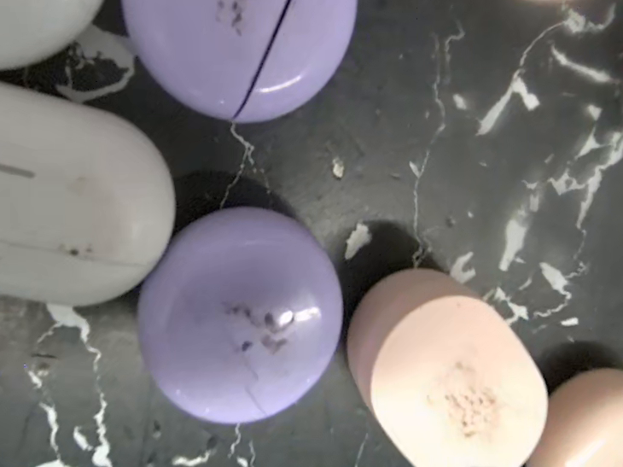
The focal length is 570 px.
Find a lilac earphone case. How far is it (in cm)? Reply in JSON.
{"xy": [241, 312], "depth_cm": 12.9}
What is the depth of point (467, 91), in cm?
15.5
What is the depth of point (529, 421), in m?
0.153
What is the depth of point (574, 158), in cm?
16.8
